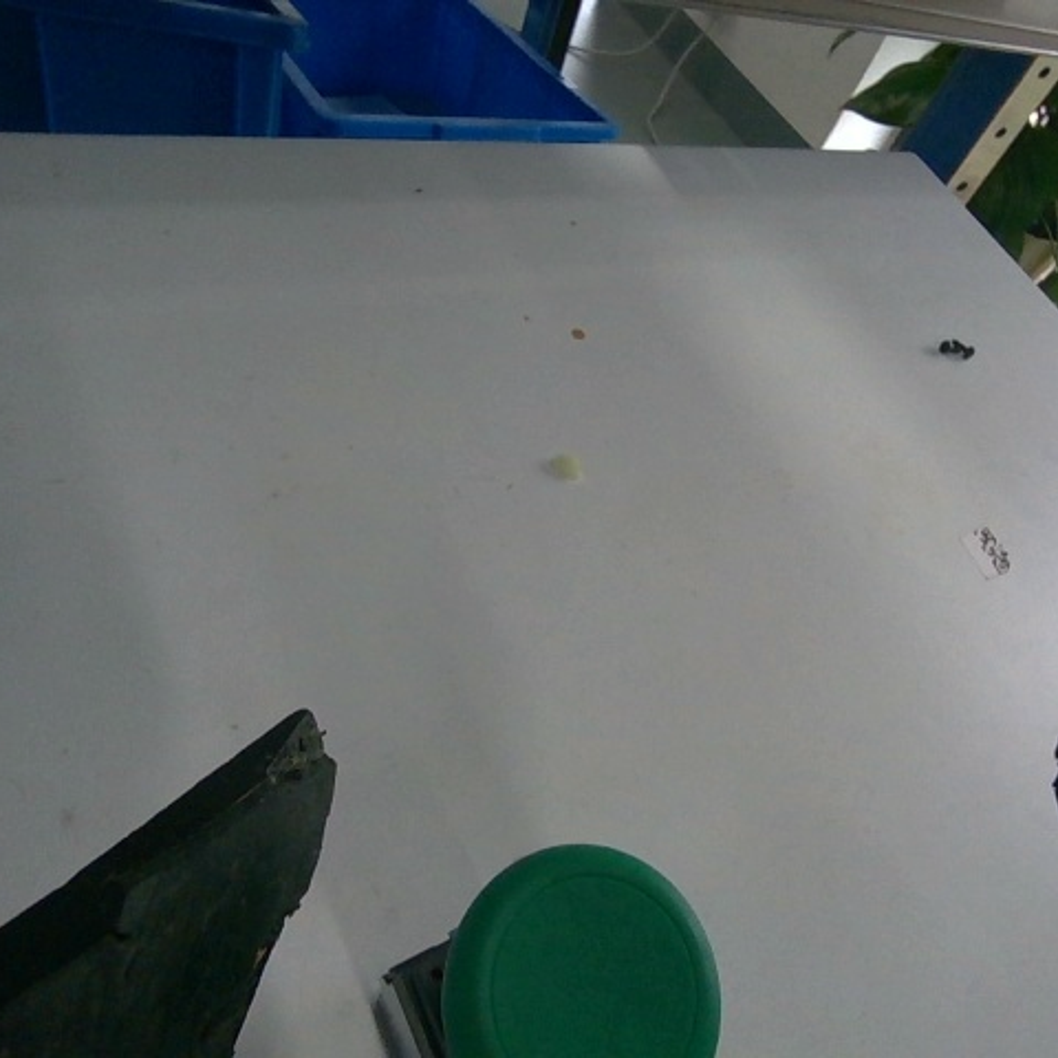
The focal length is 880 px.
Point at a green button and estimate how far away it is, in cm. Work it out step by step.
Location: (578, 957)
Edge pixels: (450, 951), (710, 951)
Apparent size = 710 − 450 = 260 px
Actual size ≈ 3.3 cm
Distance from the camera = focal length × actual size / apparent size = 880 × 3.3 / 260 = 11.2 cm
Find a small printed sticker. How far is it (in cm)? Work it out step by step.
Location: (988, 552)
Edge pixels: (974, 529), (1002, 574)
Apparent size = √((1002 − 974)² + (574 − 529)²) = 53 px
Actual size ≈ 2.0 cm
Distance from the camera = focal length × actual size / apparent size = 880 × 2.0 / 53 = 33.2 cm
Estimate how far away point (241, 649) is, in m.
0.211
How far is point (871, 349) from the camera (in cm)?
39.0
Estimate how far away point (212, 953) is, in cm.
8.0
